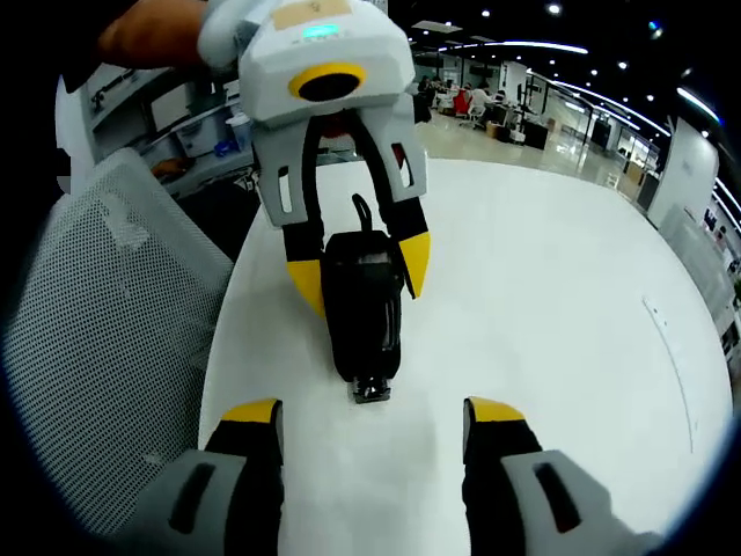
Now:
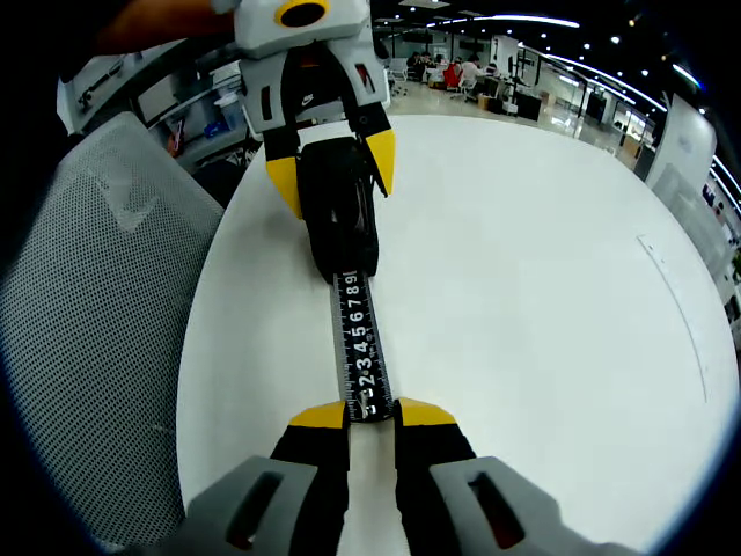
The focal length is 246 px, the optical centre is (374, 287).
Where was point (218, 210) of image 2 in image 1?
[227, 264]
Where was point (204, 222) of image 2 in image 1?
[212, 277]
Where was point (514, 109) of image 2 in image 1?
[521, 138]
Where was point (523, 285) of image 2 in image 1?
[531, 379]
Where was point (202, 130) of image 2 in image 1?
[212, 147]
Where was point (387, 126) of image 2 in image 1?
[423, 228]
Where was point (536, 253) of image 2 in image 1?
[547, 340]
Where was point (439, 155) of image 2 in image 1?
[457, 217]
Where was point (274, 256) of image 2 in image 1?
[290, 338]
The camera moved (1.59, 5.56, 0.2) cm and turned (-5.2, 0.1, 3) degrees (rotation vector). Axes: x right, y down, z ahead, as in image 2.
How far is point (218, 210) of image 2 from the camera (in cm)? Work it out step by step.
Same point in image 1: (227, 264)
Lens distortion: too large to triangulate
Estimated depth ~ 25.5 cm
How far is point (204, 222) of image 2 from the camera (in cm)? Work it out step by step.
Same point in image 1: (212, 277)
Lens distortion: too large to triangulate
Estimated depth ~ 23.6 cm
